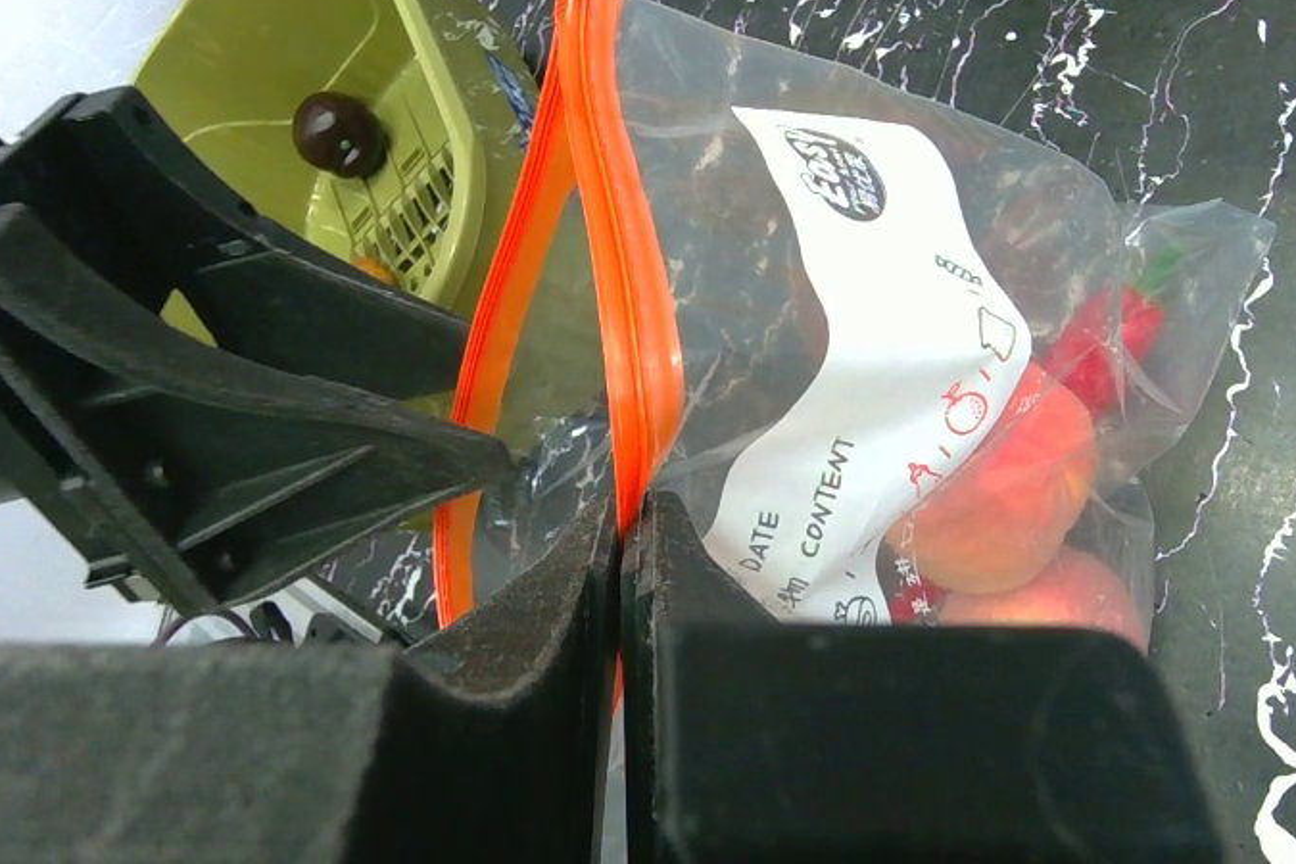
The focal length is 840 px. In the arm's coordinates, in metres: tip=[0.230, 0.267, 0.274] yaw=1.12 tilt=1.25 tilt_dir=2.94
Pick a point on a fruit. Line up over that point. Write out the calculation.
Fruit: at (1064, 600)
Where the gripper would land: (1002, 587)
Gap right in the picture ≈ 0.031 m
Gap up in the picture ≈ -0.008 m
Picture right, in the arm's axes = (cos(yaw), sin(yaw)) = (cos(1.12), sin(1.12)) = (0.436, 0.900)
Picture up, in the arm's axes = (-sin(yaw), cos(yaw)) = (-0.900, 0.436)
Move = gap right × picture right + gap up × picture up = 0.031 × (0.436, 0.900) + (-0.008) × (-0.900, 0.436) = (0.021, 0.024) m
Target = tip + move = (0.230, 0.267) + (0.021, 0.024) = (0.251, 0.291) m
Distance to move = √(0.021² + 0.024²) = 0.032 m
Already lined up (within 0.02 m)? 0.032 ≥ 0.02, so no
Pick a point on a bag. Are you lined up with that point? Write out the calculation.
Bag: at (838, 321)
Where the gripper would land: (1002, 587)
Gap right in the picture ≈ 0.032 m, after correcting for the viewing angle (in raw pixels, the point is left of the landing spot)
Gap up in the picture ≈ 0.037 m
Picture right, in the arm's axes = (cos(yaw), sin(yaw)) = (cos(1.12), sin(1.12)) = (0.436, 0.900)
Picture up, in the arm's axes = (-sin(yaw), cos(yaw)) = (-0.900, 0.436)
Move = gap right × picture right + gap up × picture up = 0.032 × (0.436, 0.900) + 0.037 × (-0.900, 0.436) = (-0.019, 0.045) m
Target = tip + move = (0.230, 0.267) + (-0.019, 0.045) = (0.211, 0.312) m
Distance to move = √((-0.019)² + 0.045²) = 0.049 m
Lined up (within 0.02 m)? 0.049 ≥ 0.02, so no
